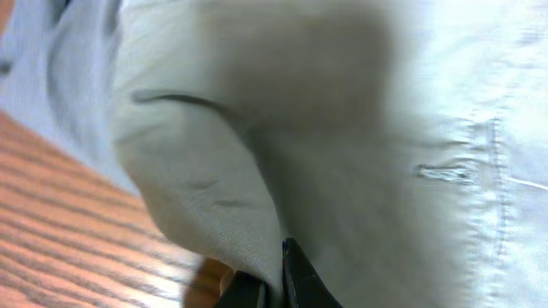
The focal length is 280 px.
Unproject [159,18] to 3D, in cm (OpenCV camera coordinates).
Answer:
(-6.1, -7.2, 14.5)

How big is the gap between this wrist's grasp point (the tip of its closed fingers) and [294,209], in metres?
0.062

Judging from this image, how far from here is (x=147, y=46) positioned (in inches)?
5.71

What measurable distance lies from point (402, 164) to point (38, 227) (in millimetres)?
204

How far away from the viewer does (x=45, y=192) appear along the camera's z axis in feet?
0.491

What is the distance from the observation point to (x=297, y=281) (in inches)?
2.60

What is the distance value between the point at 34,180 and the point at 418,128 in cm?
21.4

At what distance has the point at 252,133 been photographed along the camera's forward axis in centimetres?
15.4

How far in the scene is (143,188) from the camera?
0.491 feet

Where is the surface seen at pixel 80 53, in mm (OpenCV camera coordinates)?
(-105, -54, 148)

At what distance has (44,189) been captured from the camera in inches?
5.90

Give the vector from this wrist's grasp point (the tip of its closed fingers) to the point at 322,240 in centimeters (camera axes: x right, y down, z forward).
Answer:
(2.7, 1.5, 6.2)

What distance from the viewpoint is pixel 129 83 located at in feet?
0.478

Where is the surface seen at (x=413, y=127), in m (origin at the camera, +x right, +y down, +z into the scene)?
(0.079, -0.016, 0.158)

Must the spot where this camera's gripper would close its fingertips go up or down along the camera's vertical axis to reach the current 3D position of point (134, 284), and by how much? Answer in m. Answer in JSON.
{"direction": "down", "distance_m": 0.038}

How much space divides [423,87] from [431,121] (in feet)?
0.066

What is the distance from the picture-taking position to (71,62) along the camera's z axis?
148mm

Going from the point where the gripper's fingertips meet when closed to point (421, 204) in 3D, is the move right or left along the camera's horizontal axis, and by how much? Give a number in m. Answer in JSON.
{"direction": "right", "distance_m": 0.086}

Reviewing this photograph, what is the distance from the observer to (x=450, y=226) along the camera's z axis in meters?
0.162

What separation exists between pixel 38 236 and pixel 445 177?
0.229 m

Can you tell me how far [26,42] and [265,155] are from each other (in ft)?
0.472

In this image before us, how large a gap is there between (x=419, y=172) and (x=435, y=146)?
1.7 cm
